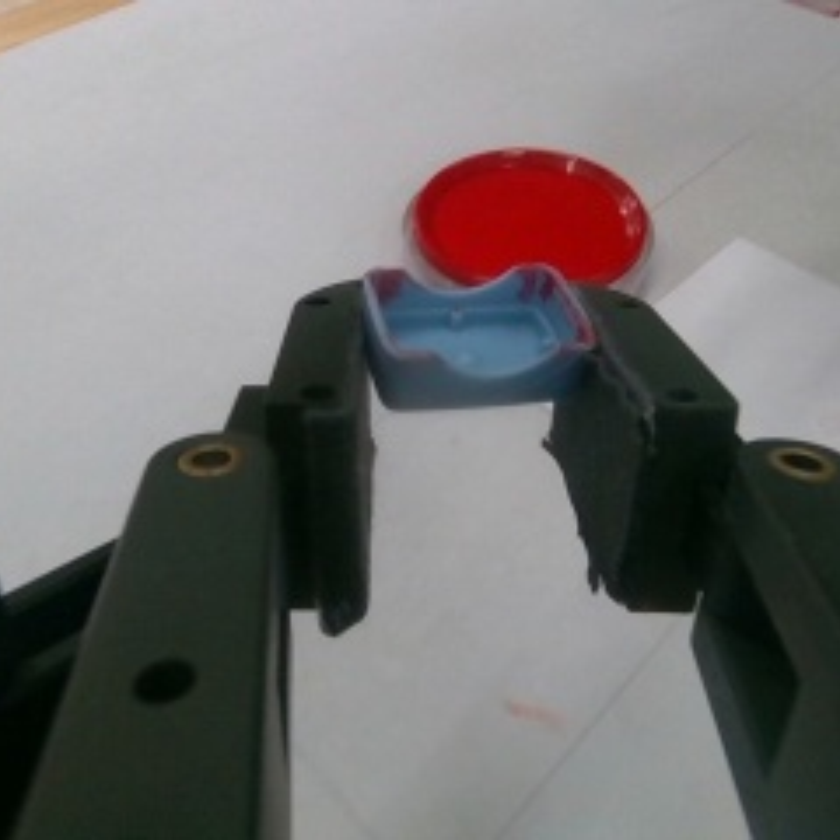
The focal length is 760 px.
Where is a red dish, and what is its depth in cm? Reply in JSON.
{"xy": [530, 211], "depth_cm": 25.0}
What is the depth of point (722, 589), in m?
0.080
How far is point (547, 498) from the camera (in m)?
0.194
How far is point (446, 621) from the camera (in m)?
0.174
